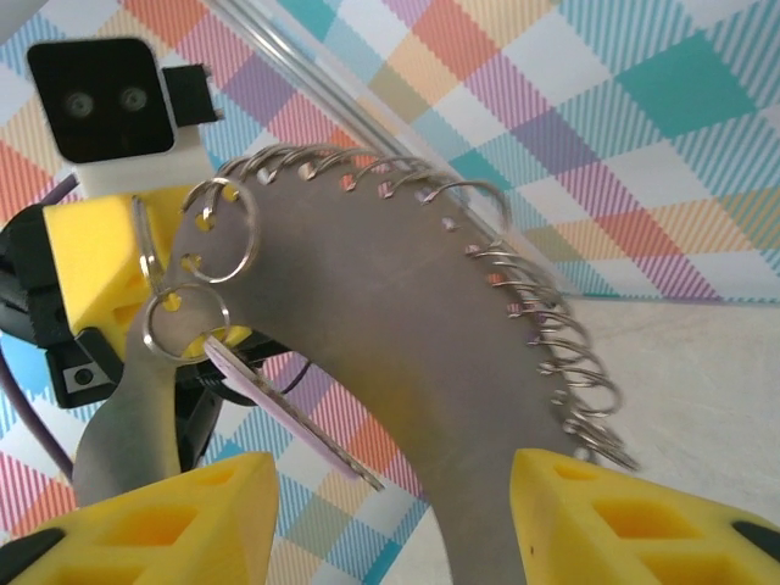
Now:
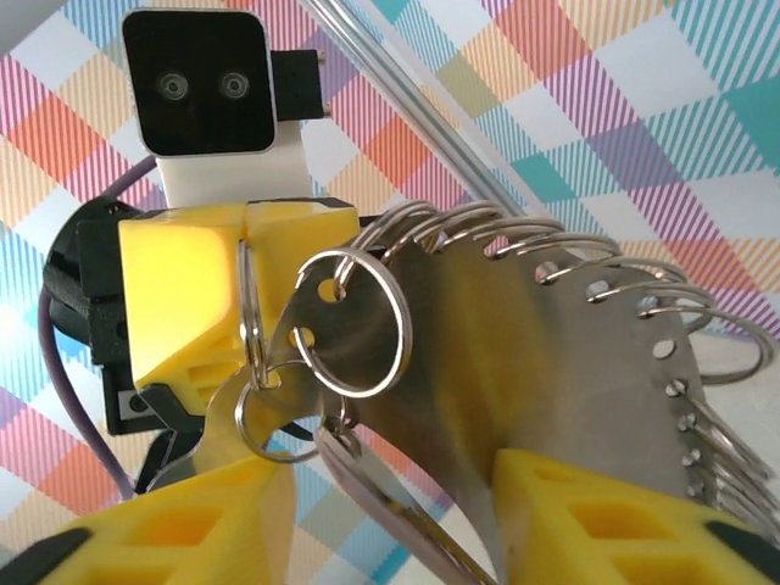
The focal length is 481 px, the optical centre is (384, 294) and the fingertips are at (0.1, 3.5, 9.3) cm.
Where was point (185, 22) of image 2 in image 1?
[83, 49]
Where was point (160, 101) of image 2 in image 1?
[69, 118]
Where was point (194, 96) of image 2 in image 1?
[99, 111]
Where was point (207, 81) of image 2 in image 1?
[109, 97]
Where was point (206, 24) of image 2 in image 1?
[101, 50]
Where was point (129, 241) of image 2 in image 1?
[54, 221]
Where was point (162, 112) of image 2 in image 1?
[73, 127]
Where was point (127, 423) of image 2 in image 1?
[74, 396]
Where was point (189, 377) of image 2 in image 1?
[115, 318]
